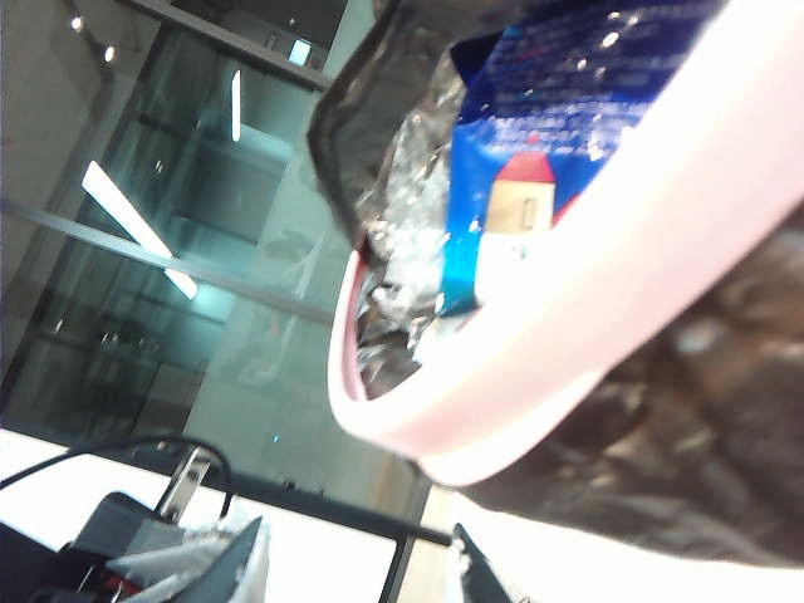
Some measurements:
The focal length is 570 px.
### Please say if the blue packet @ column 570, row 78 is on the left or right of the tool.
The blue packet @ column 570, row 78? right.

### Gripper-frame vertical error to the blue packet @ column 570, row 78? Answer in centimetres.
Move 5.9 cm up.

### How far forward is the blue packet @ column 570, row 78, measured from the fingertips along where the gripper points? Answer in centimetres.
Estimated 6.2 cm.

